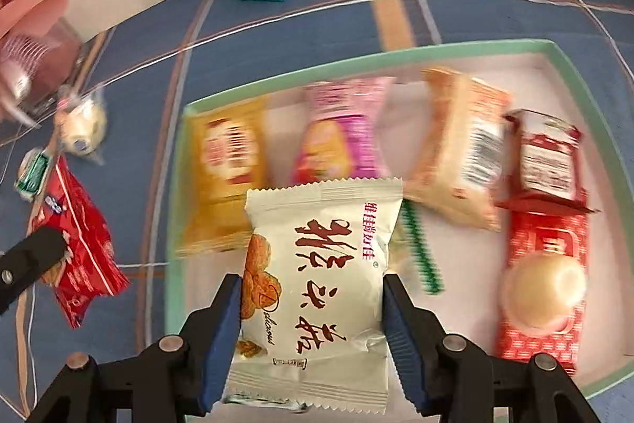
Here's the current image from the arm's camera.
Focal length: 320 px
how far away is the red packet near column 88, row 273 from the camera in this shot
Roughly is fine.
It's 5 in away.
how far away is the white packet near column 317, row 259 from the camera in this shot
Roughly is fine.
It's 4 in away.
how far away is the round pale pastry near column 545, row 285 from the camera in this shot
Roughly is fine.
It's 4 in away.
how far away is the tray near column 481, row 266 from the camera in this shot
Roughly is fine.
It's 7 in away.
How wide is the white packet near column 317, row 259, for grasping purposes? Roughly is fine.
Around 2 in across.
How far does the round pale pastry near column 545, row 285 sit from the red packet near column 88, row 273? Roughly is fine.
I get 8 in.
